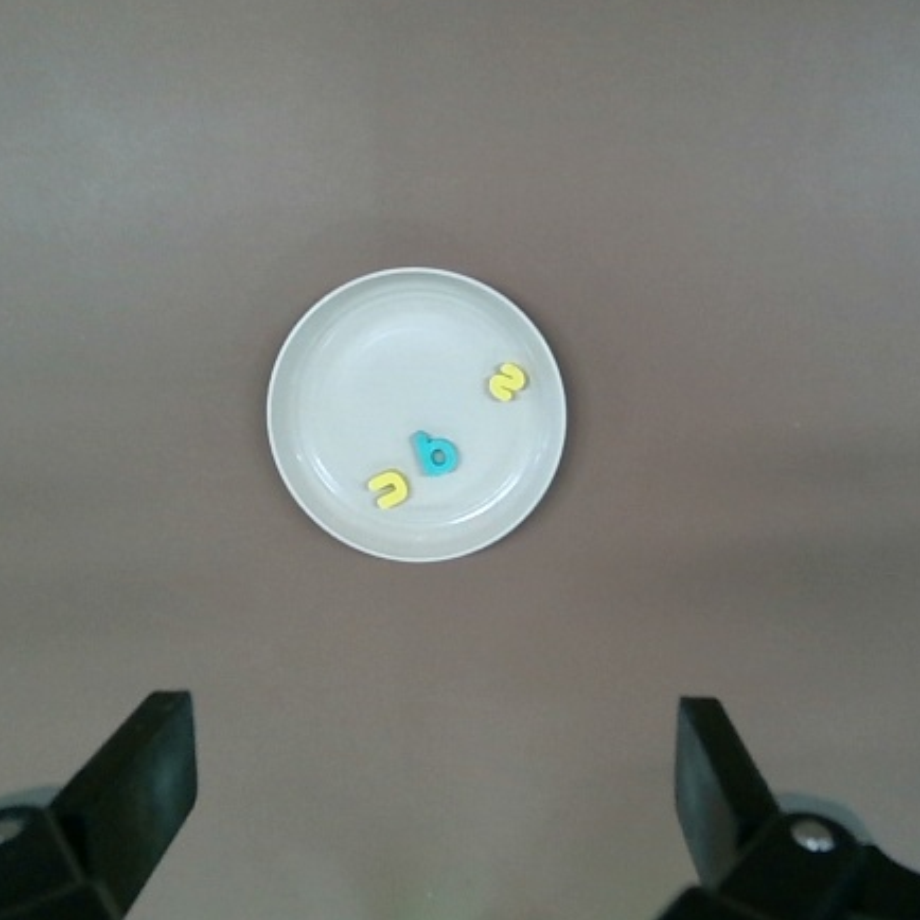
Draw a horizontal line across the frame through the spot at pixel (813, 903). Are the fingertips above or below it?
above
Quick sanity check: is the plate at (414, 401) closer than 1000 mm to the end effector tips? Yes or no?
yes
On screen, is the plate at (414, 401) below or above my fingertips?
above
